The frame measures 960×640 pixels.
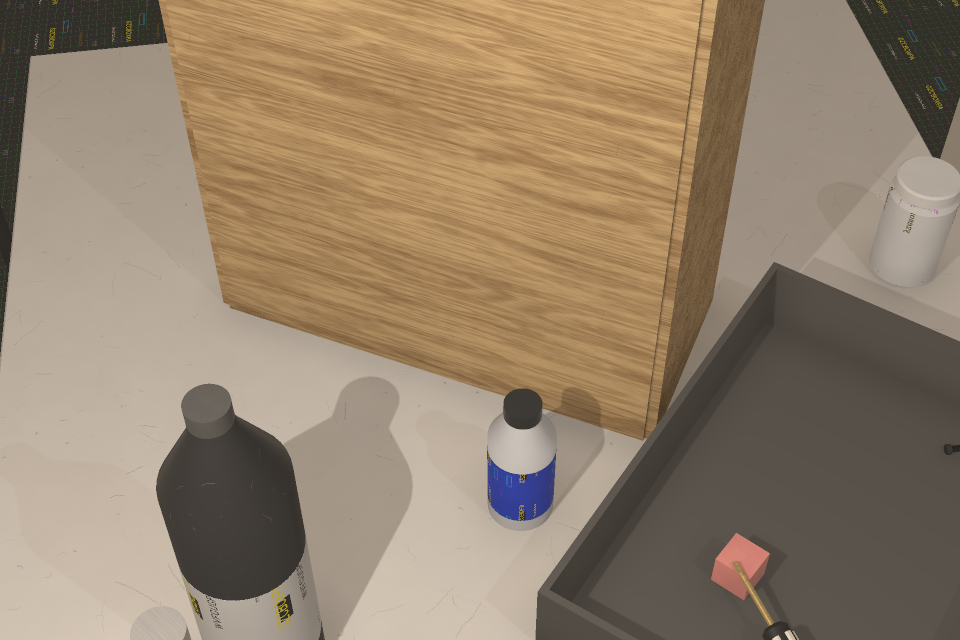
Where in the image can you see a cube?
(747,561)

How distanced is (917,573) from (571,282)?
361mm

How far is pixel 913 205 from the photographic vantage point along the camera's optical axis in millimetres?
1245

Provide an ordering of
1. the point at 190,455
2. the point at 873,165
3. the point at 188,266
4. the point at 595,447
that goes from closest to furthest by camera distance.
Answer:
1. the point at 190,455
2. the point at 595,447
3. the point at 188,266
4. the point at 873,165

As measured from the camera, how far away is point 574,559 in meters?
1.045

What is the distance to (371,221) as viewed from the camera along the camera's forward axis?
1136mm

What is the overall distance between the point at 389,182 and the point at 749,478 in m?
0.391

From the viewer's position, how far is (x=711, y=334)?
1.281 m

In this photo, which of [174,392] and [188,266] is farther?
[188,266]

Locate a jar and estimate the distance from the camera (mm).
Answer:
(916,221), 1249 mm

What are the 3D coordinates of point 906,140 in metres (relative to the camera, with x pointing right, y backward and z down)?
(0.447, -1.458, -0.188)

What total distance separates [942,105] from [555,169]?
2.042m

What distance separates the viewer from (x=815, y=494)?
3.801ft

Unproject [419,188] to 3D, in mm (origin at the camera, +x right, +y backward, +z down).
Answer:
(-47, -1085, -103)

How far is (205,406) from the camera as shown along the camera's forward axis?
32.83 inches

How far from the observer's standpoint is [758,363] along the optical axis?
1253mm

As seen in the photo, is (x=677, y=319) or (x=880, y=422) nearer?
(x=677, y=319)

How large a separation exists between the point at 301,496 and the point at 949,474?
0.546m

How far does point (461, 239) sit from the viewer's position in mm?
1108
